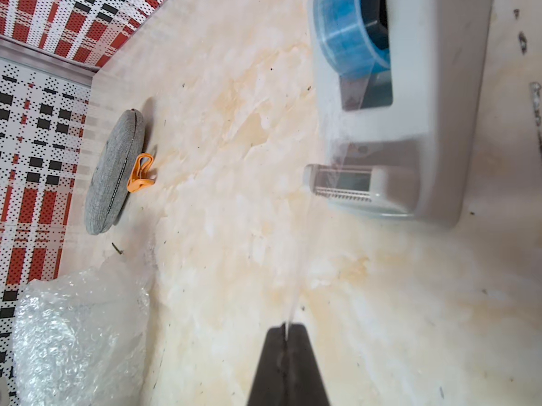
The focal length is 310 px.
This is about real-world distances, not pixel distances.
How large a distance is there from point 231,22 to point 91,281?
10.07 inches

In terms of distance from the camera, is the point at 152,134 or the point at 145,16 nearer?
the point at 152,134

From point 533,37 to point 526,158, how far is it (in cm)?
4.2

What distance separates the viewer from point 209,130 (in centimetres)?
27.5

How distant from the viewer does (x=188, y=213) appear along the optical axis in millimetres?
284

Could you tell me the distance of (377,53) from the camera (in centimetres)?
10.3

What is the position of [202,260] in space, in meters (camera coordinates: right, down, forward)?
(-0.055, 0.042, 0.258)

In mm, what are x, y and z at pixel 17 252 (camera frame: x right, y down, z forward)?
(-525, 94, 674)

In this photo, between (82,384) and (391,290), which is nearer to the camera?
(391,290)

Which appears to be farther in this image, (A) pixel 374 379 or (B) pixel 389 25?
(A) pixel 374 379

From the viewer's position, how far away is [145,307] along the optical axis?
0.317 metres

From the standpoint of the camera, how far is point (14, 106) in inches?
25.89

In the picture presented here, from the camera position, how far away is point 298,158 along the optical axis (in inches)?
7.48

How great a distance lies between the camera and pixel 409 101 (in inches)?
4.10

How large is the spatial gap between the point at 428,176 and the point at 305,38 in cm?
13.5

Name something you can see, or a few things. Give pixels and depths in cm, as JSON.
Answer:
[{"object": "grey oblong case", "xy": [116, 174], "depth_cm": 37.3}, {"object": "grey tape dispenser", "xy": [413, 73], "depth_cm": 10.1}]

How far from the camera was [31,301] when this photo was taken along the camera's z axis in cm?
28.1

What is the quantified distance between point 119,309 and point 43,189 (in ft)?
1.798
